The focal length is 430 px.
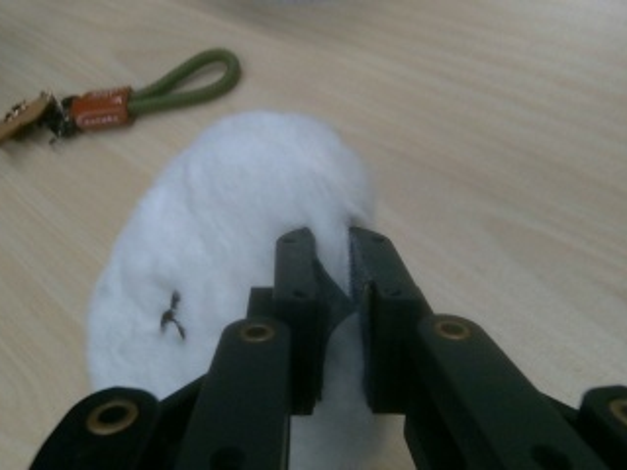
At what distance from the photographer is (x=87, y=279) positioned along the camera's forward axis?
0.213 m

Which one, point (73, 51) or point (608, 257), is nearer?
point (608, 257)

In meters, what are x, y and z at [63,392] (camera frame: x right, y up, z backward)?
(-0.118, -0.074, -0.194)

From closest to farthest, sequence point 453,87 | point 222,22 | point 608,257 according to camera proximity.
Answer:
point 608,257 < point 453,87 < point 222,22

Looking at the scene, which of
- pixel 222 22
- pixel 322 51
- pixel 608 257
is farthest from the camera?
pixel 222 22

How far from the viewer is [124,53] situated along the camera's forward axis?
265 millimetres

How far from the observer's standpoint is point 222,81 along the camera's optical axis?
9.16 inches

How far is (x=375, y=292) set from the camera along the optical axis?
8.4cm

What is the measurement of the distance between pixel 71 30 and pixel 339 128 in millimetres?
214

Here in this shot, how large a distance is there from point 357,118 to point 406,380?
0.157 m

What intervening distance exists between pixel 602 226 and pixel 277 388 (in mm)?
165

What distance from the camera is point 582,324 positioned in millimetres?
162

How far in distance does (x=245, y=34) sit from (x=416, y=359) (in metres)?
0.231

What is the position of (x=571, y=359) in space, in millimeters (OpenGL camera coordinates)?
(93, -45, -159)

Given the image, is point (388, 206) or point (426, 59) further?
point (426, 59)

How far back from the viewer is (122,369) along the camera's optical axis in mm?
144

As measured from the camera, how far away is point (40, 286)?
0.217m

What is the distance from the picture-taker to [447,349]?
6.8cm

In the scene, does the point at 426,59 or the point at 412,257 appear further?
the point at 426,59

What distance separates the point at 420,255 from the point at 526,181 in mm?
55

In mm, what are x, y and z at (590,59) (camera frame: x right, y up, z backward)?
(125, 79, -198)

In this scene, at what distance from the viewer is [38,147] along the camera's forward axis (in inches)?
9.91

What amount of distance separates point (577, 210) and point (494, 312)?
54 millimetres
